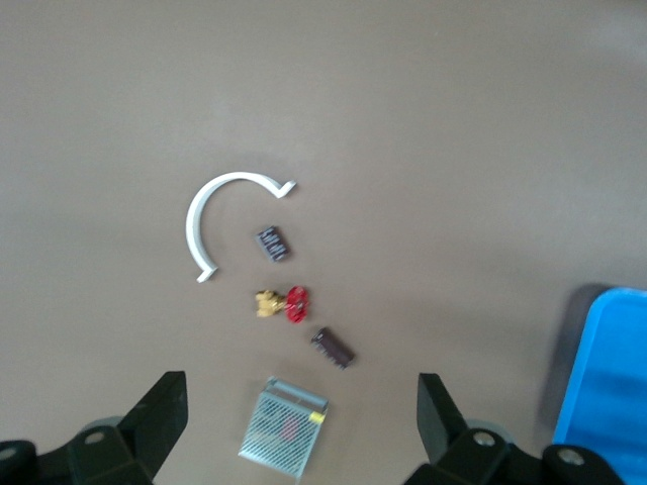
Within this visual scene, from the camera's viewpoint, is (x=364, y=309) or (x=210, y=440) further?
(x=210, y=440)

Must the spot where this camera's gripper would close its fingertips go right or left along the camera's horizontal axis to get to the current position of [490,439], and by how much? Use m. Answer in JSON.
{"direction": "right", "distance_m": 0.055}

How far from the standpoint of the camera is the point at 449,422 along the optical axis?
116 mm

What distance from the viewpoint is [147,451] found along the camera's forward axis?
0.121m

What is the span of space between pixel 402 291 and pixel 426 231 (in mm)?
91

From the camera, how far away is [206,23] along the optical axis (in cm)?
55.1

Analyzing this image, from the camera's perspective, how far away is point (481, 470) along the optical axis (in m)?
0.094

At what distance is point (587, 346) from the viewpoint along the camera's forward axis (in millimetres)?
506

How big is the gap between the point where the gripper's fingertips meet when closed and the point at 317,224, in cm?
41.4

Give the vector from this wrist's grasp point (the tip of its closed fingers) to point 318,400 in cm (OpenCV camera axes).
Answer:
(-0.2, 17.2, 43.0)

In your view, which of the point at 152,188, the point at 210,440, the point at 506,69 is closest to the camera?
the point at 506,69

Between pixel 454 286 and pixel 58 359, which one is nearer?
pixel 454 286

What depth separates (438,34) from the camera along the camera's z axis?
51.5cm

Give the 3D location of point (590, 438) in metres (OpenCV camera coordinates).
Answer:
(0.376, 0.272, 0.553)

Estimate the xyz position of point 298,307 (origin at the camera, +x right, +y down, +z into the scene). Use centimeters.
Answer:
(-3.9, 8.5, 54.7)

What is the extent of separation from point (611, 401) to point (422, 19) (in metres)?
0.585

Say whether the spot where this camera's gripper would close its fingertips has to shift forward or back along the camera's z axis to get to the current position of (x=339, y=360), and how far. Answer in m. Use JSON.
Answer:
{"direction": "forward", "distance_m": 0.397}

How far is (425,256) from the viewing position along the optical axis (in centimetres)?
55.4

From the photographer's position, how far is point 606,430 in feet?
1.800

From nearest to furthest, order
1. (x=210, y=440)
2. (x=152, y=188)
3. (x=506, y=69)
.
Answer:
(x=506, y=69) → (x=152, y=188) → (x=210, y=440)

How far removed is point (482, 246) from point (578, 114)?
0.208 m

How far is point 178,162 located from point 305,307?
28.8 centimetres

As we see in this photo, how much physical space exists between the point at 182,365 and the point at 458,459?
602 mm

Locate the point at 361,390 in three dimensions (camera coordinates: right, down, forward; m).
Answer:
(0.052, 0.217, 0.591)

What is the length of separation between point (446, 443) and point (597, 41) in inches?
22.91

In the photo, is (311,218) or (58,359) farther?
(58,359)

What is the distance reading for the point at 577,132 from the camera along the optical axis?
509 mm
